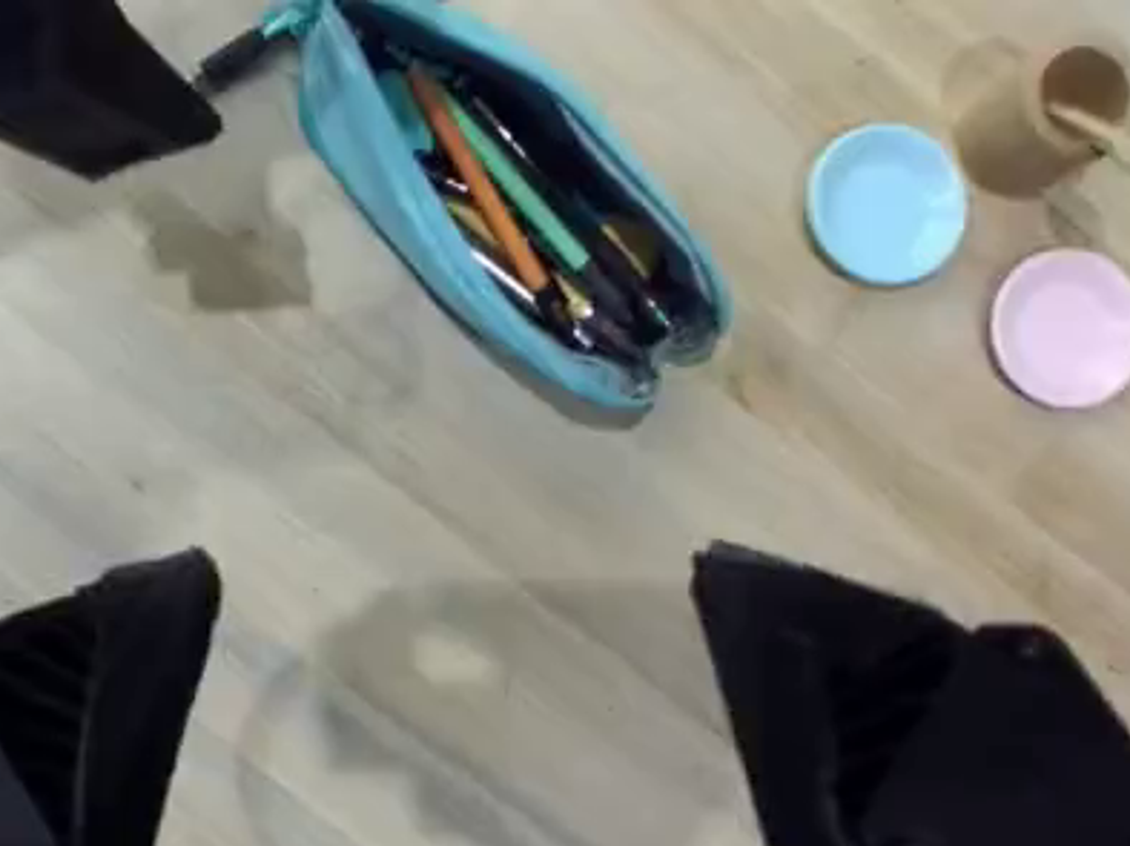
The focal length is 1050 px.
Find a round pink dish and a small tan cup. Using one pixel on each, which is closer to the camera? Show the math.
Round pink dish: pixel (1068, 322), depth ≈ 52.2 cm
Small tan cup: pixel (1039, 113), depth ≈ 47.4 cm
Compare the depths: 47.4 < 52.2
Closer to the camera: small tan cup
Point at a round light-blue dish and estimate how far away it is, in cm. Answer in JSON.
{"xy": [887, 202], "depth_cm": 51.8}
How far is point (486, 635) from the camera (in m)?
0.51
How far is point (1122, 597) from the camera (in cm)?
52.6
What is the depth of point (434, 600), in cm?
50.7
